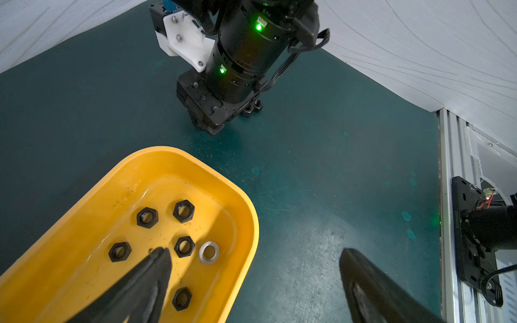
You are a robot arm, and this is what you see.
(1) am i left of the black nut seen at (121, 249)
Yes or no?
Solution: No
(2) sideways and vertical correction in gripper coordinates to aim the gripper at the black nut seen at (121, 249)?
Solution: Move the gripper 15cm left and 9cm down.
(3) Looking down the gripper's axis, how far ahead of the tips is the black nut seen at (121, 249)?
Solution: Looks like 8cm.
